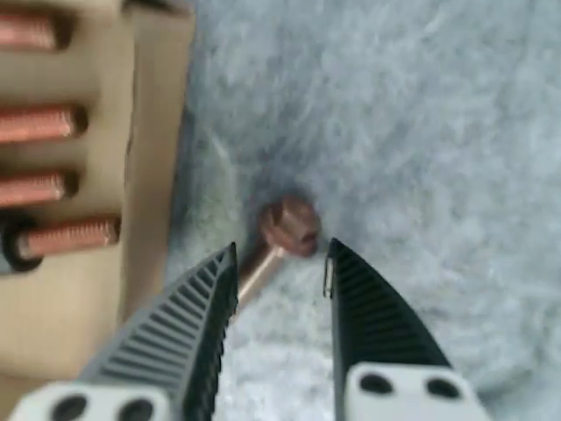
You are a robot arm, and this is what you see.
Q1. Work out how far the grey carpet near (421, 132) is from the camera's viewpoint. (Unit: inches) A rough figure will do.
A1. 4 in

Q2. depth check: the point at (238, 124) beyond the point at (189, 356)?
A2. yes

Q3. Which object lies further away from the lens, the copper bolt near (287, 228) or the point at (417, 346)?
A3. the copper bolt near (287, 228)

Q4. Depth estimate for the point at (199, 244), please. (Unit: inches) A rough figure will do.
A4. 5 in

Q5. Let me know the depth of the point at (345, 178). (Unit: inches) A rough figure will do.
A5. 5 in

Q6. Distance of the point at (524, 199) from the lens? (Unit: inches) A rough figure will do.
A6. 5 in

